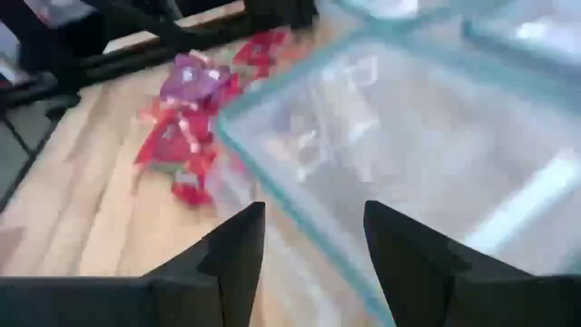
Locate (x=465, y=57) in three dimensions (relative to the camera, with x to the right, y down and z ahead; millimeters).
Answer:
(219, -133, 362)

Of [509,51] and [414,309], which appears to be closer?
[414,309]

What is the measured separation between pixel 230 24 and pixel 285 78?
174 mm

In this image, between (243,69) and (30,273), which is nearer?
(30,273)

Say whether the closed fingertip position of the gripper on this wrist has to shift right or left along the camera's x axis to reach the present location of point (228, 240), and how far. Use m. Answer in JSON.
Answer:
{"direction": "left", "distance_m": 0.026}

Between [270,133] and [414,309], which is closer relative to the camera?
[414,309]

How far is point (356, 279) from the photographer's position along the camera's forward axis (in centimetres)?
22.4

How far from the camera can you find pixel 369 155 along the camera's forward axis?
0.984ft

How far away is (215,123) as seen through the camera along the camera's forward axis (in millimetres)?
365

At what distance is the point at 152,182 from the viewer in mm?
343

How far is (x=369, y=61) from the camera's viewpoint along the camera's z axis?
15.71 inches

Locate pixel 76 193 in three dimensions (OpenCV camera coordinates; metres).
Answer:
(-0.262, 0.036, 0.356)

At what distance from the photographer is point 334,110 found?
353mm

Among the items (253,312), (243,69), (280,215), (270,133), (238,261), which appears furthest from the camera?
(243,69)

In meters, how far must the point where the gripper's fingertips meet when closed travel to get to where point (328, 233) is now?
0.15

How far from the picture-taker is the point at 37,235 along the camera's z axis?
324 millimetres

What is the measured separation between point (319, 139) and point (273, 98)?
9.8cm

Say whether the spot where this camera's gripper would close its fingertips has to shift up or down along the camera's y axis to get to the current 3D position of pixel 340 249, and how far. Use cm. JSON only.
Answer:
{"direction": "down", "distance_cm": 5.2}

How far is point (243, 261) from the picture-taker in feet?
0.24

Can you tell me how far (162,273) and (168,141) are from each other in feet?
1.09

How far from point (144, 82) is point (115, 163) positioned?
0.19 metres

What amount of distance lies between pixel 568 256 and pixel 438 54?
268 millimetres

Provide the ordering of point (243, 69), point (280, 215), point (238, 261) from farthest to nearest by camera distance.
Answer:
point (243, 69), point (280, 215), point (238, 261)

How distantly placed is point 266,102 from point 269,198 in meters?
0.15

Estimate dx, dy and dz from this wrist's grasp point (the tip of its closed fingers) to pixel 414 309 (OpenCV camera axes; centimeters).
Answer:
(2.1, 1.8, -3.7)

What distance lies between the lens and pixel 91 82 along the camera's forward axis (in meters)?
0.52

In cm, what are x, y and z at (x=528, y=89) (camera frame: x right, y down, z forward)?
(26.0, -8.2, 31.5)
